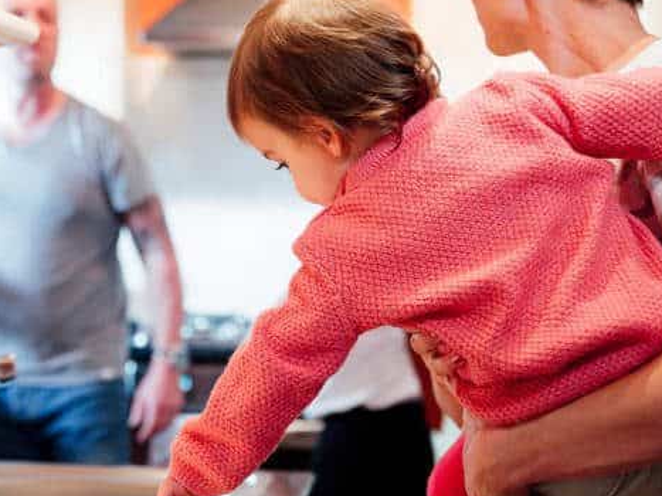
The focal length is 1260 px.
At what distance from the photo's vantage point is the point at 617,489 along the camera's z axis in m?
1.10

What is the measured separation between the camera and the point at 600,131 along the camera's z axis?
42.2 inches

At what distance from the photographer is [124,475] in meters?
2.01

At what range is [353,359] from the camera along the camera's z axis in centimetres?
288

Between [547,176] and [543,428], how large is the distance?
0.21m

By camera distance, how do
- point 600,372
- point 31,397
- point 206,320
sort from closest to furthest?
point 600,372 < point 31,397 < point 206,320

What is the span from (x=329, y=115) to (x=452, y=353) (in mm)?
228

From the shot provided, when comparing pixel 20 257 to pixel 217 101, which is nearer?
pixel 20 257

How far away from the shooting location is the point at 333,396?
2879mm

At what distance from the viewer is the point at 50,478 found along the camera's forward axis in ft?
6.53

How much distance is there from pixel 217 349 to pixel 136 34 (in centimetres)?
111

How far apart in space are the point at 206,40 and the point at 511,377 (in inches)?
119

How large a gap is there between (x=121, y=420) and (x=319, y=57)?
186 centimetres

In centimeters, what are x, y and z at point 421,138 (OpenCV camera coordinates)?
(8, -9, 107)

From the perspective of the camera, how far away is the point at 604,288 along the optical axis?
41.2 inches

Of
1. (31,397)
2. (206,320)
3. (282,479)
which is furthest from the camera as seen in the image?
(206,320)

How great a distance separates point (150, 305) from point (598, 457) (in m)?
1.96

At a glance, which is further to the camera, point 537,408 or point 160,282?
point 160,282

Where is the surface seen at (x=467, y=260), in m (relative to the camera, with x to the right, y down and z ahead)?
(0.11, 0.01, 1.04)

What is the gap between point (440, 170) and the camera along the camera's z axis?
106 cm

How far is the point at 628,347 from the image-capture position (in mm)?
1046

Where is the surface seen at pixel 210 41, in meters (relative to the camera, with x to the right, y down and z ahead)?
(-0.38, -0.64, 3.93)

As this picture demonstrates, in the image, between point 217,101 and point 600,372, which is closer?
point 600,372
